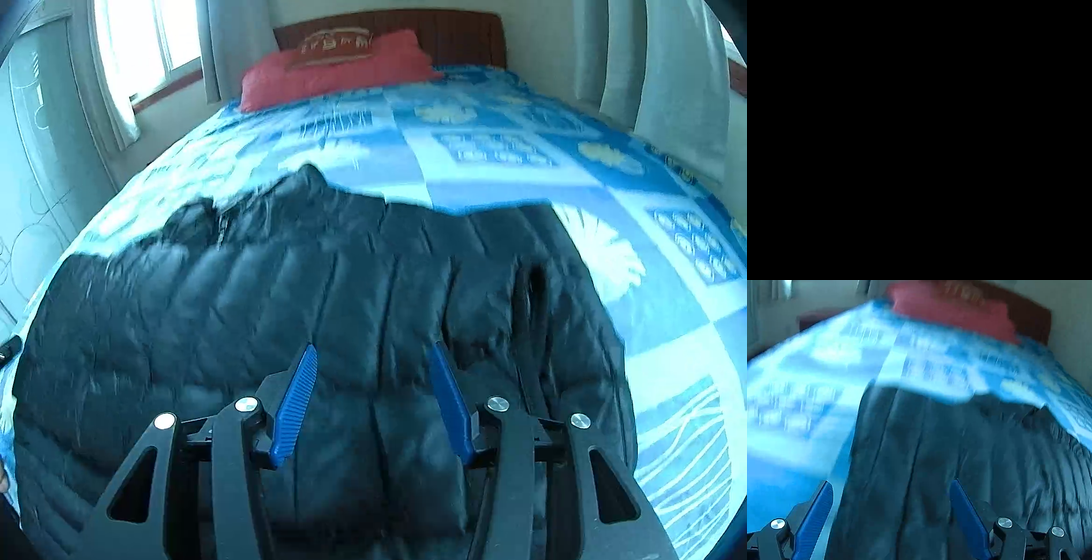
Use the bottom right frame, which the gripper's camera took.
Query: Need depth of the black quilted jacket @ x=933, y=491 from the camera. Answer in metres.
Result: Roughly 0.188 metres.
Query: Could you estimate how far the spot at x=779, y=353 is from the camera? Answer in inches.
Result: Roughly 16.3 inches.
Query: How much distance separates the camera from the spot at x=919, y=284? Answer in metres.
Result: Roughly 1.132 metres.
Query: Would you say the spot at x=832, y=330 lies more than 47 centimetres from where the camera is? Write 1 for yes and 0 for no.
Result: 1
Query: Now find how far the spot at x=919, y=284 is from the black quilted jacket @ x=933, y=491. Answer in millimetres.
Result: Roughly 1378 millimetres.
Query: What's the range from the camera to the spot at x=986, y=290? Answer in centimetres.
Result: Roughly 124.6 centimetres.
